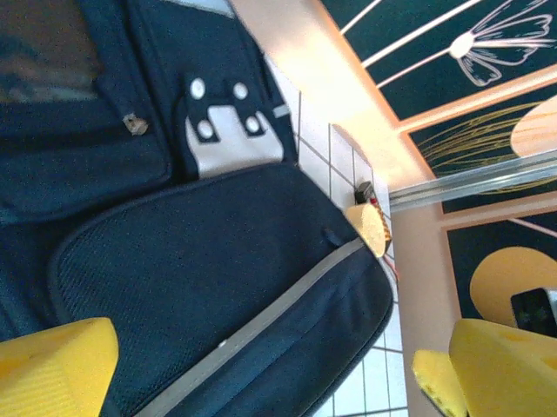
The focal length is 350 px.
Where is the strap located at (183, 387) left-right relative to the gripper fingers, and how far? About 0.050m left.
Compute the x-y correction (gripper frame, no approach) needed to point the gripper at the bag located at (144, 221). It's 0.079m left and 0.022m down.
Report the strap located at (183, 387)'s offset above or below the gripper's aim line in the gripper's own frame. It's 0.089m down in the gripper's frame.
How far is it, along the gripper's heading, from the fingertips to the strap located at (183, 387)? Approximately 0.049m.
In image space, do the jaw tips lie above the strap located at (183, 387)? Yes.
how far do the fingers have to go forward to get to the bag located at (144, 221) 0.106m along the approach axis.
